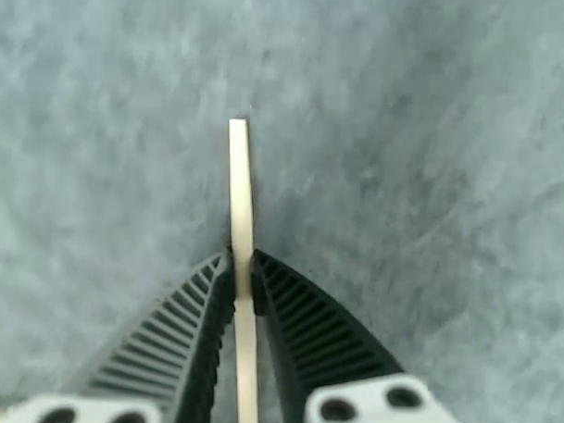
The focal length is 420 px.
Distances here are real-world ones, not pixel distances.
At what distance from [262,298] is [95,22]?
81mm

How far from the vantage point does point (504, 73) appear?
12.1 centimetres

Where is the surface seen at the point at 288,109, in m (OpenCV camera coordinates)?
(0.002, -0.028, 0.117)

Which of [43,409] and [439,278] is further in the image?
[439,278]

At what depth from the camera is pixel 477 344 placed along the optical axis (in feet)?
0.506

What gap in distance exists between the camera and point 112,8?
102 millimetres

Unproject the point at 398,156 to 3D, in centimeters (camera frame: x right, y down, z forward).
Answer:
(3.4, -1.6, 12.6)

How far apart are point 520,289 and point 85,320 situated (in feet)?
0.474

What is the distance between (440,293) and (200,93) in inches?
3.98

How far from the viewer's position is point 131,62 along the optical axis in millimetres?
107

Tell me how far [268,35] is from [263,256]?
59 millimetres

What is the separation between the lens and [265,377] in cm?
14.2

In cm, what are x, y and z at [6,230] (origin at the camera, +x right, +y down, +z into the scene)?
(-7.7, 0.5, 11.6)

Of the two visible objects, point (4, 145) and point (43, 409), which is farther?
point (4, 145)

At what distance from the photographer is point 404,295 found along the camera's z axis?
14.3 cm

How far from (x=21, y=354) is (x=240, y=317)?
6.8cm

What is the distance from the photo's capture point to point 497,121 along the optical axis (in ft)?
0.412

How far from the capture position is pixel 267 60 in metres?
0.112

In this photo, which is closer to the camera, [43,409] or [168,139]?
[43,409]

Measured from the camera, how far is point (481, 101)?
0.123 meters
